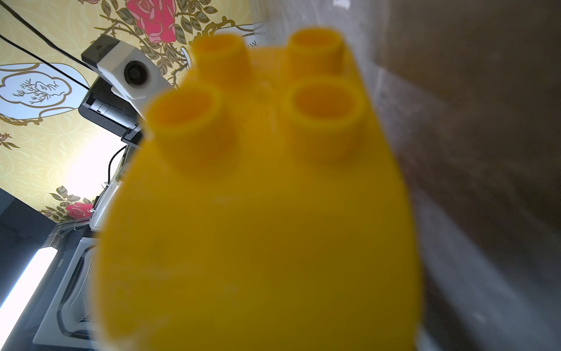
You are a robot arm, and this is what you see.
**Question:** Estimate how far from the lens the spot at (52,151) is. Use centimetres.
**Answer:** 59.0 centimetres

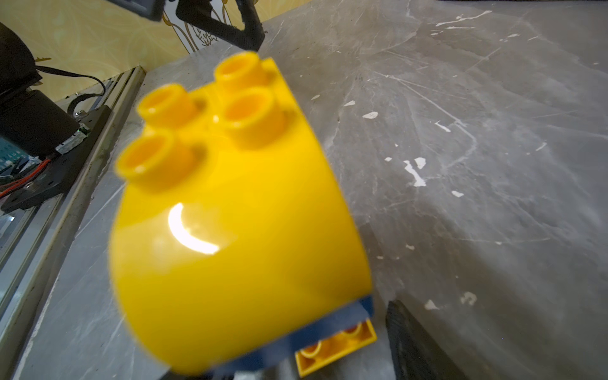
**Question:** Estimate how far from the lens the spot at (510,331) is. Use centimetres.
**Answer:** 9.1 centimetres

